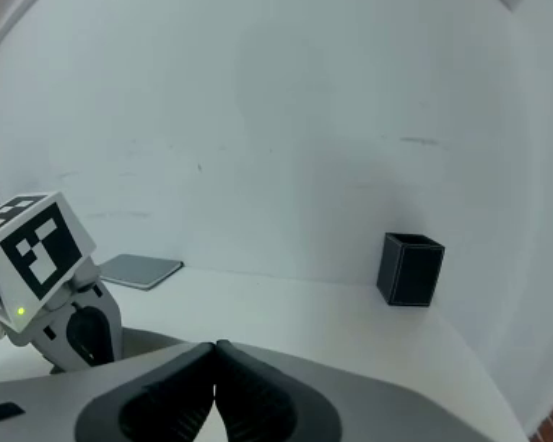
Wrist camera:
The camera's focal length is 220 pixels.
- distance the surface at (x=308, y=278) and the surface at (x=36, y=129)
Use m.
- 1.182 m
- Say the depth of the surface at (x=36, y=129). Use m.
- 0.524 m
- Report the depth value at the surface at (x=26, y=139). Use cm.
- 54.0 cm
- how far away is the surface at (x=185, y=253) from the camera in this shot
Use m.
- 0.537 m
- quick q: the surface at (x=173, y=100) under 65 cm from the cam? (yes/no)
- yes
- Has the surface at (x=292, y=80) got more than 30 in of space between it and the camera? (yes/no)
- no
